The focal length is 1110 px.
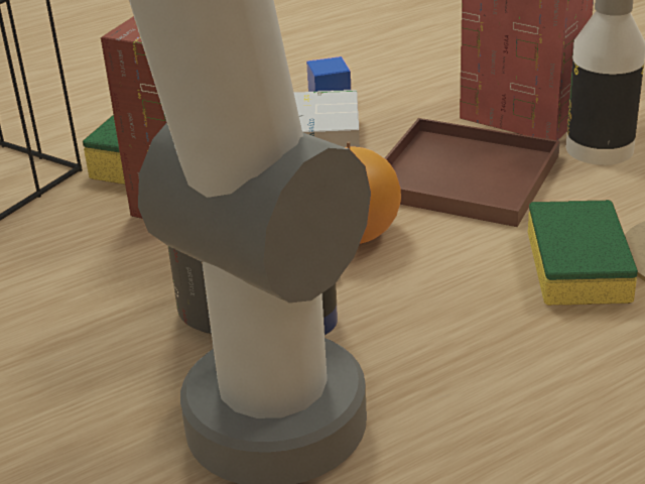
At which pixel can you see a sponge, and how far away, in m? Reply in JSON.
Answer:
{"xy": [581, 253], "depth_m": 0.774}

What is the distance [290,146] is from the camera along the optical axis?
55.4 cm

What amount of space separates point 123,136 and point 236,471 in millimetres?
324

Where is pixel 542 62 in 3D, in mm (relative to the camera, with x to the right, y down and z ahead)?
(186, -152, 937)

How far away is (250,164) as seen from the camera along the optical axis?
542 millimetres

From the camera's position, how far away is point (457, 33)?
3.880 ft

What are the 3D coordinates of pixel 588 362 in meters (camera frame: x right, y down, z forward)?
(0.172, 0.078, 0.718)

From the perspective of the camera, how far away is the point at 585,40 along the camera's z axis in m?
0.892

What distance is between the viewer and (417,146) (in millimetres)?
969

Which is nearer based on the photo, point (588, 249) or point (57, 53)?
point (588, 249)

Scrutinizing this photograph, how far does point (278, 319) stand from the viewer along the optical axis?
23.67 inches

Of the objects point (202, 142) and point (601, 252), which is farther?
point (601, 252)

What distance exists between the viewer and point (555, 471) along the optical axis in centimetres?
63.9

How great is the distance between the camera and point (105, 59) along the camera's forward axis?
2.708 ft

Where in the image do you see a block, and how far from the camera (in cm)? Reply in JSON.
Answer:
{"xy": [329, 75], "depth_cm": 103.2}

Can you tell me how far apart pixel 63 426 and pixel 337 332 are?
189 mm

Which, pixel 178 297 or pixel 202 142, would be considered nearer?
pixel 202 142

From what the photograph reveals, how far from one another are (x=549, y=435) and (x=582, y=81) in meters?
0.353

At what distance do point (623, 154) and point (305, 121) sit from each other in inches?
10.65

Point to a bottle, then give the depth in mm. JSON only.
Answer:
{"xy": [606, 86], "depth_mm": 894}
